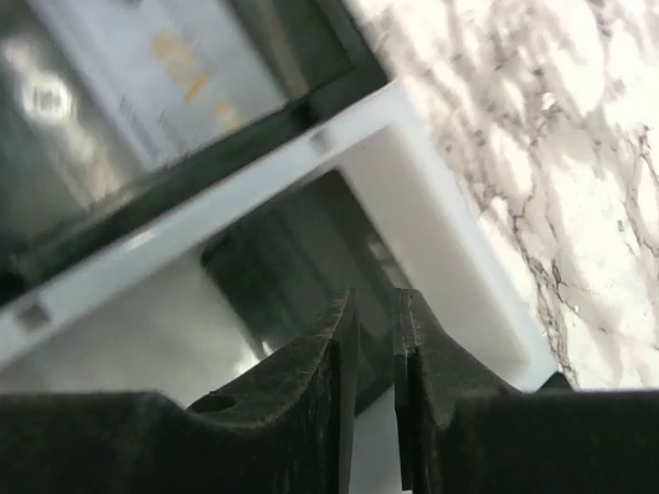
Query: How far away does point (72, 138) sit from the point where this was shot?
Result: 8.5 inches
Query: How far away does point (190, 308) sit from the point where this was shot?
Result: 9.0 inches
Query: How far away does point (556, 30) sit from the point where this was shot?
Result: 11.8 inches
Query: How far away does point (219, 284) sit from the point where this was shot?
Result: 9.0 inches
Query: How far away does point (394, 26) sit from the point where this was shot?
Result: 10.4 inches
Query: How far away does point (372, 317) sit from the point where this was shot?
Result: 9.2 inches
